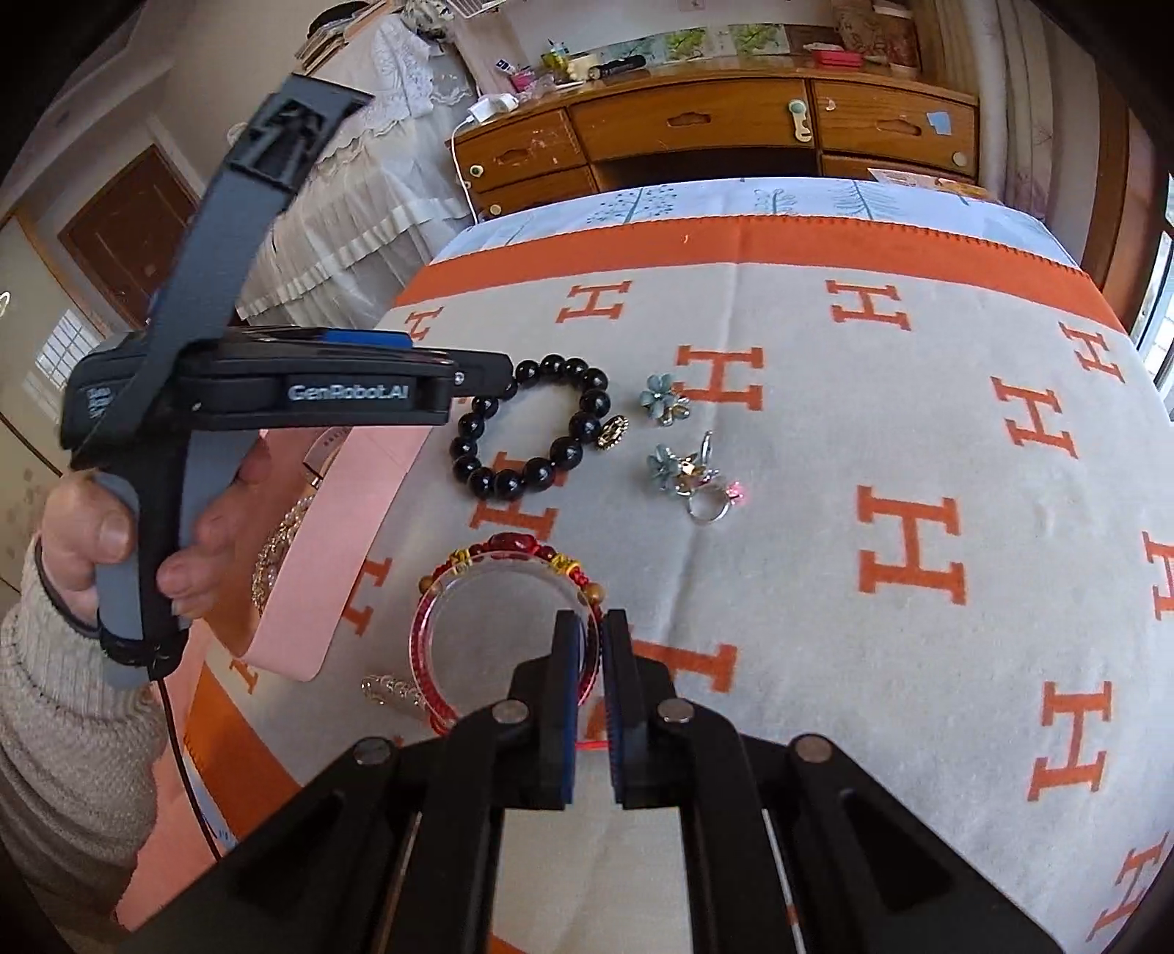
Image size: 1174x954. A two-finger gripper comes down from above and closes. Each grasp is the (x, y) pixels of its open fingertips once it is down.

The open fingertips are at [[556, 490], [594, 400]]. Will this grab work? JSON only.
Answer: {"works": false, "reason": "misses"}

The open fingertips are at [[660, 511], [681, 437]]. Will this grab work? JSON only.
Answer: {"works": true}

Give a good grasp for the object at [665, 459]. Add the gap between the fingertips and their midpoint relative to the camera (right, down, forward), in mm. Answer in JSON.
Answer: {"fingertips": [[651, 506], [715, 445]], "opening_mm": 39, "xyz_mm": [40, -13, 182]}

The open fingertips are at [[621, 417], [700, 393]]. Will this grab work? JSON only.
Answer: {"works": true}

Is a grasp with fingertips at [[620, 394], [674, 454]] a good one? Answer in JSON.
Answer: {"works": false, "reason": "slips"}

